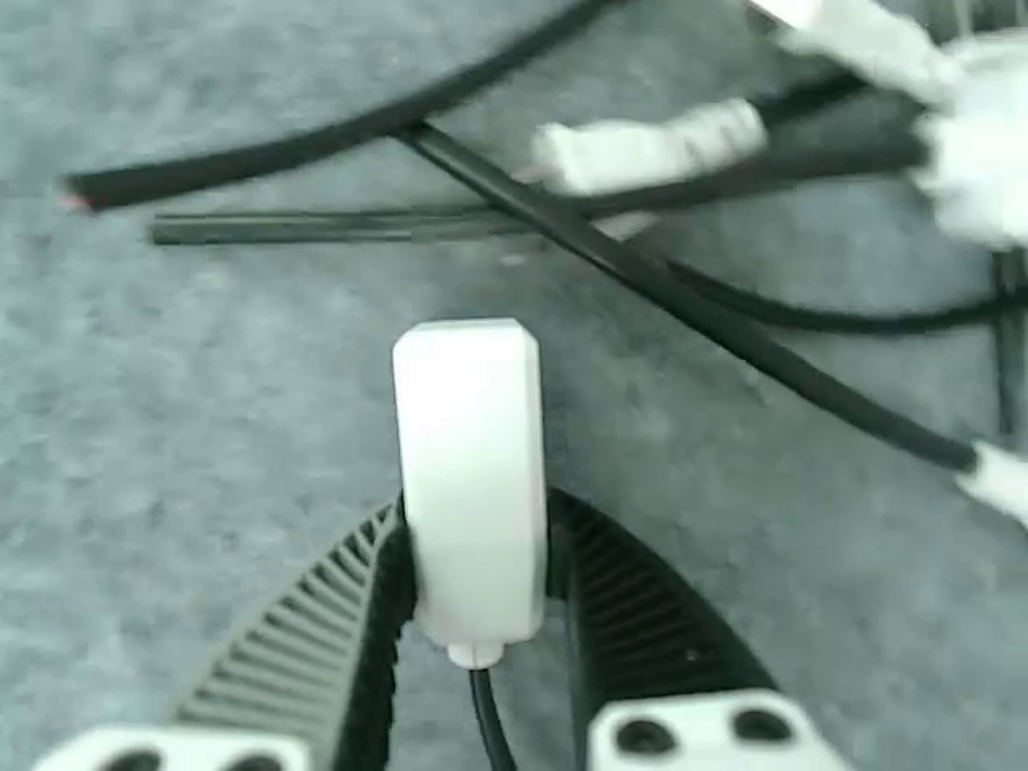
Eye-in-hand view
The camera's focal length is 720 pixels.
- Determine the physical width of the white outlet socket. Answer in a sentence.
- The physical width of the white outlet socket comes out to 22 millimeters.
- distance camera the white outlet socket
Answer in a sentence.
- The camera sees the white outlet socket at a depth of 108 millimeters.
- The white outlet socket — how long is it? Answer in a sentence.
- Judging from the image, the white outlet socket is about 57 millimeters long.
